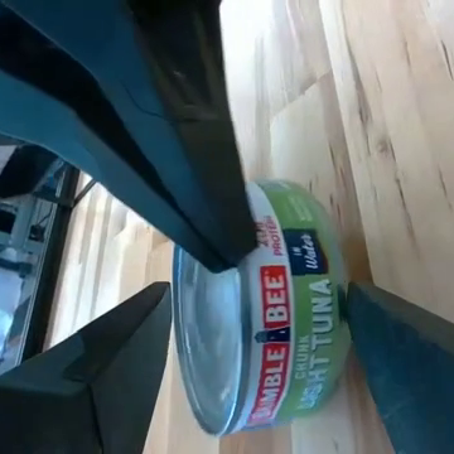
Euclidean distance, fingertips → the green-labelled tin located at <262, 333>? Around 1.5 cm.
